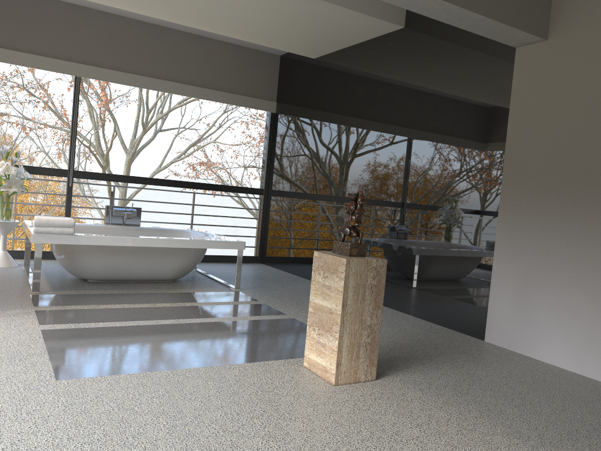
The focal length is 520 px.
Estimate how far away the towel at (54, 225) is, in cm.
452.6
